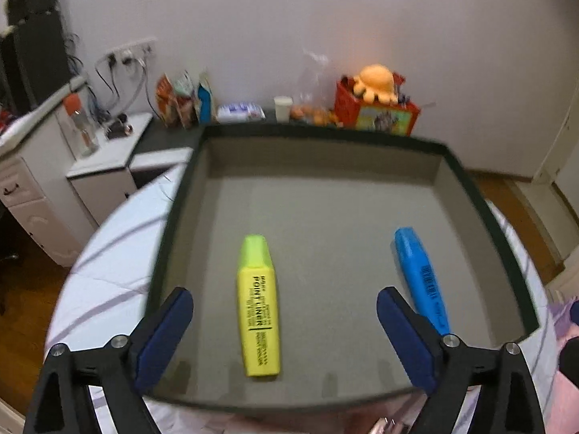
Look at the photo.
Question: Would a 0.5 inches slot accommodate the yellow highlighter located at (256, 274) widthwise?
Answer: no

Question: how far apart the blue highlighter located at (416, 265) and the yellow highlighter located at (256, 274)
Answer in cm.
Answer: about 12.8 centimeters

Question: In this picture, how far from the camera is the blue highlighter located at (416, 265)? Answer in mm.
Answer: about 179 millimeters

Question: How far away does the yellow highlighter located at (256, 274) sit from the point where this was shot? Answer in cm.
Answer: about 16.9 centimeters

